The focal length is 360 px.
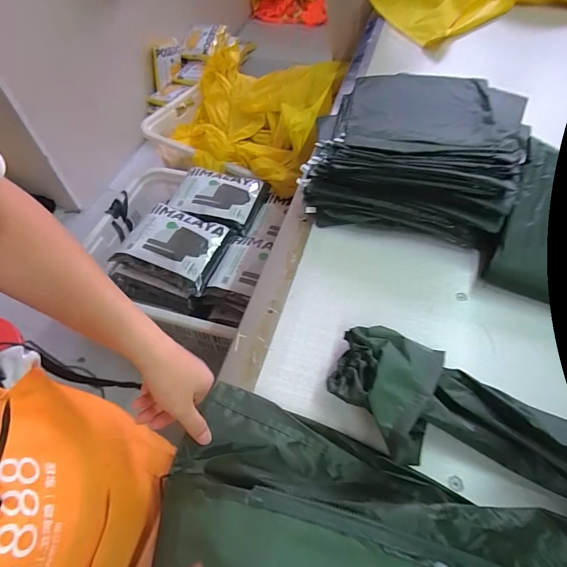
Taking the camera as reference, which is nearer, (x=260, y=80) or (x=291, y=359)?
(x=291, y=359)

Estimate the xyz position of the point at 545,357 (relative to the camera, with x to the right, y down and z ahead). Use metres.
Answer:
(0.324, 0.092, 0.451)

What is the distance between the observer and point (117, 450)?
0.39 m

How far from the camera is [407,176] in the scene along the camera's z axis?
561 mm

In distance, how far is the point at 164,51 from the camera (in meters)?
1.92

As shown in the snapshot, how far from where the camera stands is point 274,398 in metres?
0.43

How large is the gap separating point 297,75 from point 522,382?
1.36 meters

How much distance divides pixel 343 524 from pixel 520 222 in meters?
0.46

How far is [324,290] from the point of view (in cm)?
52.9

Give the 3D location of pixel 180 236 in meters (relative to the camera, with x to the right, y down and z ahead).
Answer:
(-0.299, -0.137, 1.059)

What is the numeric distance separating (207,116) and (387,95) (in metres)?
1.10

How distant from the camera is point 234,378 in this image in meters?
0.44

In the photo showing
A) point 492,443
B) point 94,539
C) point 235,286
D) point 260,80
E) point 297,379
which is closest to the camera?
point 94,539

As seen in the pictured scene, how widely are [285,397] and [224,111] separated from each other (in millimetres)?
1562

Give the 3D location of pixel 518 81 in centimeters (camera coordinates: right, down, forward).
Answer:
(74.0, -63.6, 114.7)

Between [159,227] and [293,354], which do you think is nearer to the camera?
[293,354]

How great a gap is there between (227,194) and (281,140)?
40.1 centimetres

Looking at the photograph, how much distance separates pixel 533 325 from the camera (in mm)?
476

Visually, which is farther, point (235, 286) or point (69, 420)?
point (235, 286)

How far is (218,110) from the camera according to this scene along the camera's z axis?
1.64 metres

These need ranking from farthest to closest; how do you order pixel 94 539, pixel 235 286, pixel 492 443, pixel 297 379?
1. pixel 235 286
2. pixel 297 379
3. pixel 492 443
4. pixel 94 539

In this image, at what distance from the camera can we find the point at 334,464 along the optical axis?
15.14 inches

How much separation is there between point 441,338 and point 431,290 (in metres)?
0.07
